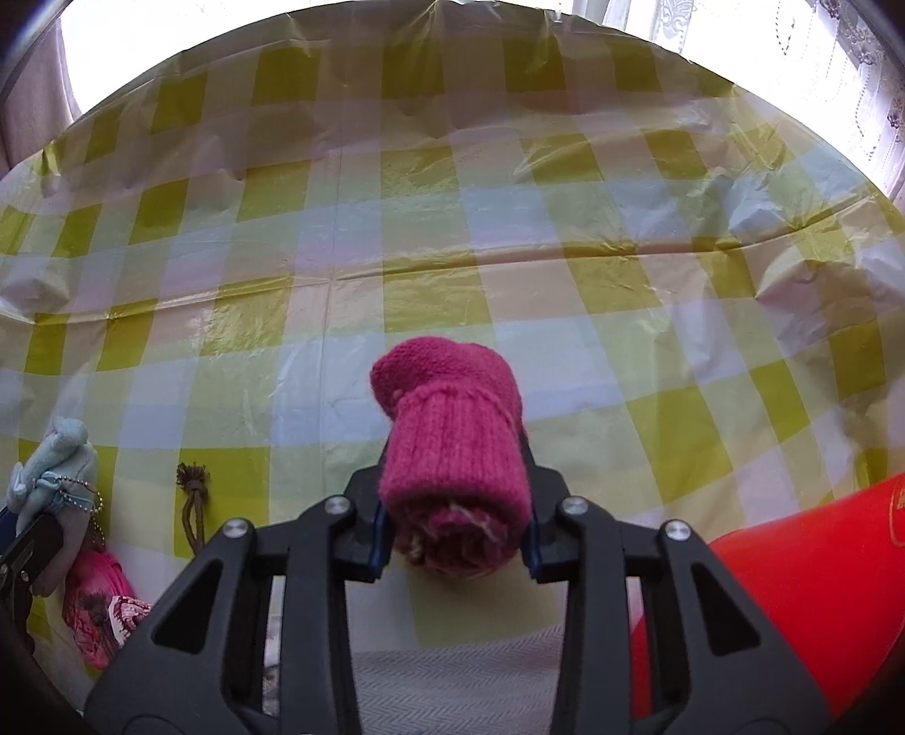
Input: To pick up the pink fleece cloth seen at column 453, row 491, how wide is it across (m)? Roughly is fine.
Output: 0.03 m
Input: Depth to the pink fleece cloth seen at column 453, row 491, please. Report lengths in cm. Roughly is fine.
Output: 7 cm
